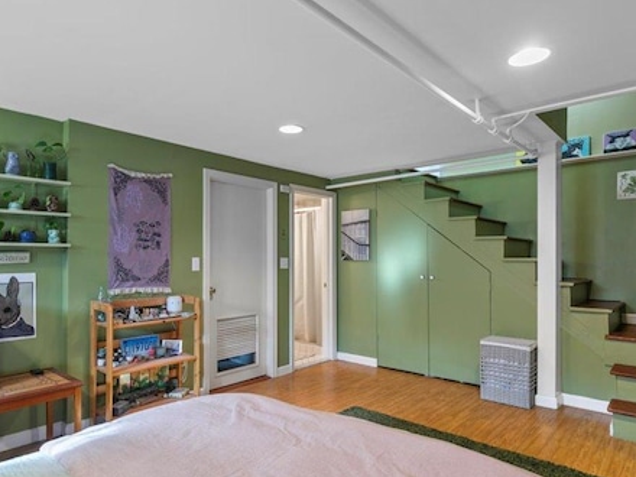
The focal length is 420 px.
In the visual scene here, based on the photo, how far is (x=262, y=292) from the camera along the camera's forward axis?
4397 millimetres

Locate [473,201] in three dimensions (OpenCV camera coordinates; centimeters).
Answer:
(172, -40, 484)

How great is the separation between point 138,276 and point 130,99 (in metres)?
1.38

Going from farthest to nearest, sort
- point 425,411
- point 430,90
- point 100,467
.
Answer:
point 425,411, point 430,90, point 100,467

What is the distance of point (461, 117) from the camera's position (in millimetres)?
3026

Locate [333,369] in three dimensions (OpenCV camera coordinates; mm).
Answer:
(162, 1502, 4734)

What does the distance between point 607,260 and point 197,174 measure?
3.93 meters

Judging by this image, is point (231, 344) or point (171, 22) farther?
point (231, 344)

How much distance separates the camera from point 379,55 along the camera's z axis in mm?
1862

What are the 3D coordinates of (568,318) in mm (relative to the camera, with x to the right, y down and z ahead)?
(2114, 689, 3677)

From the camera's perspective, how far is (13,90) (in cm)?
234

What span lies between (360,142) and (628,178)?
8.34 ft

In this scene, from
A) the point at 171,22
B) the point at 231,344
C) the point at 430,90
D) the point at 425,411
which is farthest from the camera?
the point at 231,344

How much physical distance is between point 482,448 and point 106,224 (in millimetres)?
3040

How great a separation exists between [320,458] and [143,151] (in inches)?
114

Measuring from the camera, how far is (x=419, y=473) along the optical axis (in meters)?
1.10

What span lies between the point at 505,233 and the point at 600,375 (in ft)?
5.36

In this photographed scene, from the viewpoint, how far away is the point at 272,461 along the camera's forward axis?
1.14 meters

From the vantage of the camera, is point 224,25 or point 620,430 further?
point 620,430

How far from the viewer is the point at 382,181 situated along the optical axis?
4.80 metres

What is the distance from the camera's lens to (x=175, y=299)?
10.5ft

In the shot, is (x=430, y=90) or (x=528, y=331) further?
(x=528, y=331)

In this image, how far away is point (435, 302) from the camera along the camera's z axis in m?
4.44
